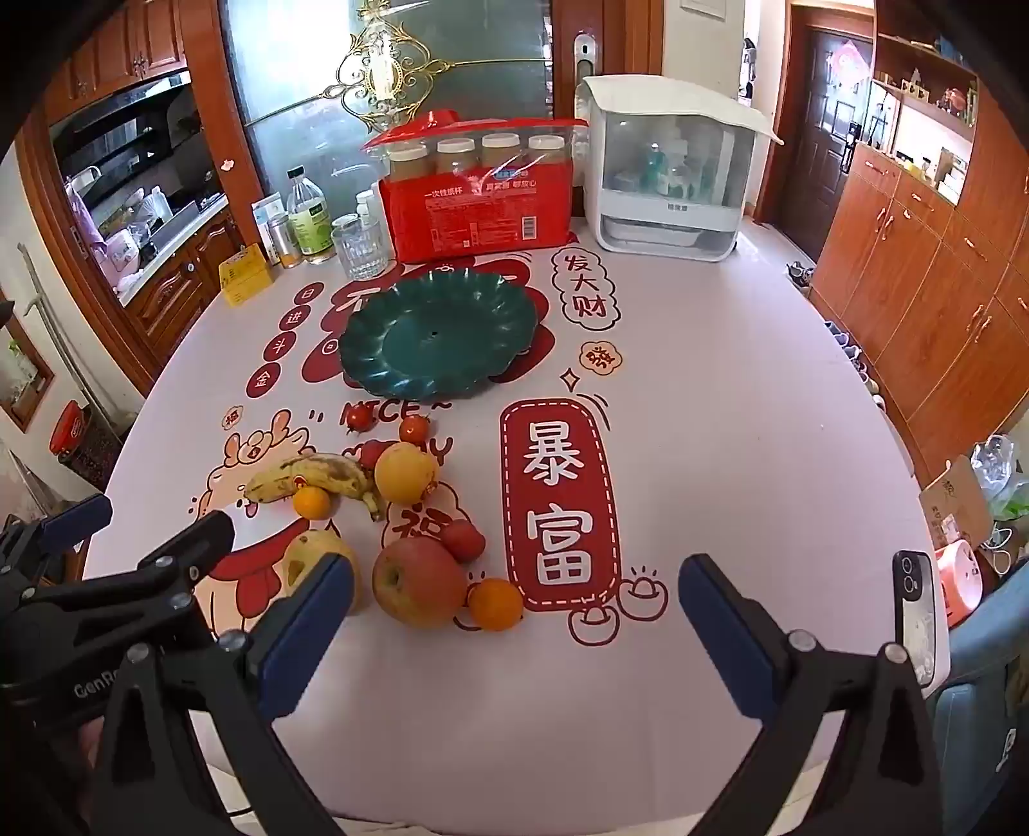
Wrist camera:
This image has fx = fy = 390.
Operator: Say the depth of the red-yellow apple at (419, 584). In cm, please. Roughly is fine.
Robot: Maybe 24 centimeters.
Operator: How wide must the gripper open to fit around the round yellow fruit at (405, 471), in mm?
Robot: Approximately 51 millimeters.
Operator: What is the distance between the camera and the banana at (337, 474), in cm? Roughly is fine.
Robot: It's roughly 32 centimeters from the lens.
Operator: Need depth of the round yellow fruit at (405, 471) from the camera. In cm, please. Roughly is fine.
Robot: About 30 centimeters.
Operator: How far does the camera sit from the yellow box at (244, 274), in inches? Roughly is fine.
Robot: Around 22 inches.
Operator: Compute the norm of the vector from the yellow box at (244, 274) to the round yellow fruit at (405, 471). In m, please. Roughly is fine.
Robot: Straight line: 0.59 meters.
